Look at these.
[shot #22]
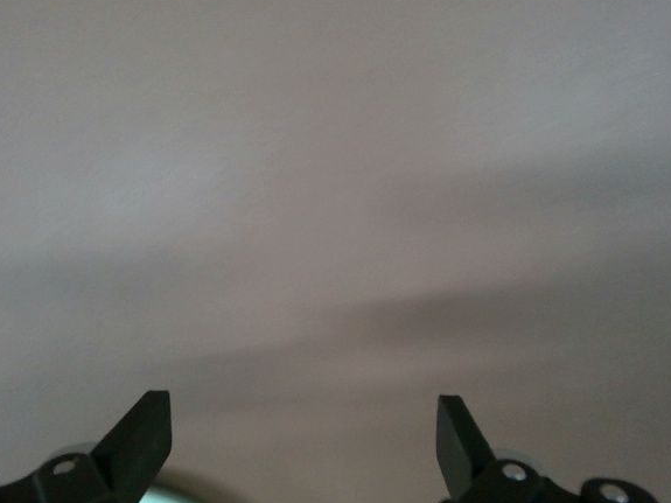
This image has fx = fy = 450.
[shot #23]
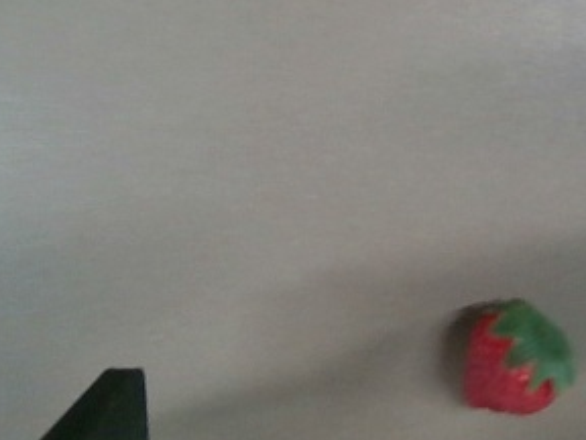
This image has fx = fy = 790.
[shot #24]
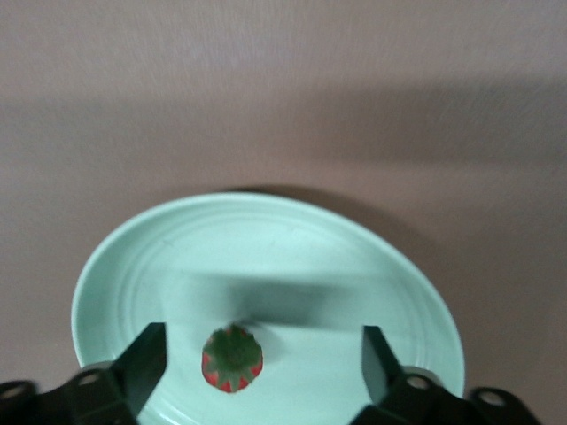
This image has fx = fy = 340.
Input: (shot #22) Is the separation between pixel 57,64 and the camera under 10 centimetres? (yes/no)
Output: no
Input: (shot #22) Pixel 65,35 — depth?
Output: That's 26.6 centimetres.
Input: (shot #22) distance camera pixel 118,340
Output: Approximately 29.4 centimetres.
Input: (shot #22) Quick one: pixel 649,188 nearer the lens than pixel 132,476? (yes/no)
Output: no
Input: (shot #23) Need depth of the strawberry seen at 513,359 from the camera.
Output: Somewhere near 21.7 centimetres.
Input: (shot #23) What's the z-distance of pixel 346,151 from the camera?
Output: It's 24.1 centimetres away.
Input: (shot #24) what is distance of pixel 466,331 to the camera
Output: 17.9 centimetres or so.
